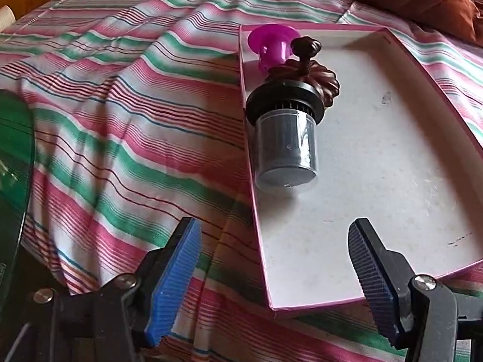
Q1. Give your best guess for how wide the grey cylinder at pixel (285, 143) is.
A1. Maybe 3.9 cm.

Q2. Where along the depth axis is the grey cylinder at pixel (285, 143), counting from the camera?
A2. That's 18.7 cm.

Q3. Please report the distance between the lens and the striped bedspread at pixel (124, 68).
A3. I'd estimate 28.8 cm.

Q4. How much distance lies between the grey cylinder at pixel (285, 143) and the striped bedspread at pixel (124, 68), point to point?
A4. Roughly 21.3 cm in a straight line.

